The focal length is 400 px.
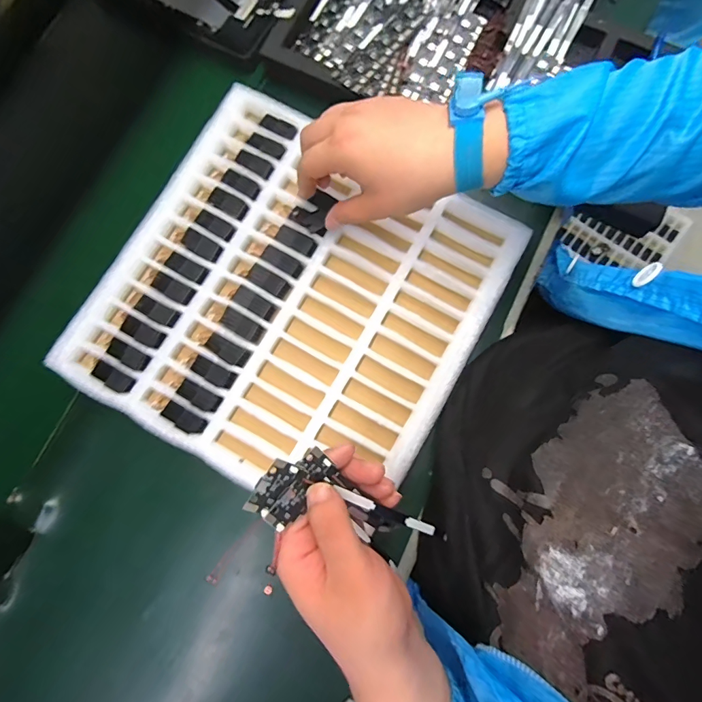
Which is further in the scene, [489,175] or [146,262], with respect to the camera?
[146,262]

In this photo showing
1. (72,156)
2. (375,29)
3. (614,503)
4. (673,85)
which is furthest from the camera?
(72,156)

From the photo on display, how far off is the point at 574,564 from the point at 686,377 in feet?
0.390

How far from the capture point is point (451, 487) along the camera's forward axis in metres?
0.361

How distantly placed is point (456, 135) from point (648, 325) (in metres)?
0.182

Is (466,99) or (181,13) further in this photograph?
(181,13)

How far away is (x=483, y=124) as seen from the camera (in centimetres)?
27.7

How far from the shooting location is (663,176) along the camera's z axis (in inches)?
11.53

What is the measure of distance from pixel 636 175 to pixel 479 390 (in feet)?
0.704

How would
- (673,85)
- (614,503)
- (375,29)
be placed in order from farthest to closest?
(375,29), (673,85), (614,503)

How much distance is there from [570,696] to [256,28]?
0.670 m

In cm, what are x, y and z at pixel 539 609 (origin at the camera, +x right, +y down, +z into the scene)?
(11.0, 15.1, 23.6)

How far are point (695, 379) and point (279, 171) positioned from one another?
378 mm

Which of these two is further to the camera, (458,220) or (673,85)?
(458,220)

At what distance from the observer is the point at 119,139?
67.5 centimetres

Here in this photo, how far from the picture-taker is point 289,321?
39.3 cm

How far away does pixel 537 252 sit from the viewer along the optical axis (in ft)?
1.533

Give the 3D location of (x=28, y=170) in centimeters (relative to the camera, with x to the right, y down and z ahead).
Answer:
(-51.0, -28.6, 63.9)

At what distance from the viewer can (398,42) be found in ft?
1.487

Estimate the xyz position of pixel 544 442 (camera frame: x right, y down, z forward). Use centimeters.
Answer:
(13.3, 6.3, 27.8)

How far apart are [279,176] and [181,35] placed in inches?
11.13

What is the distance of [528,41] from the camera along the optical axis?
1.564ft

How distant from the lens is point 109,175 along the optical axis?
67.8 centimetres
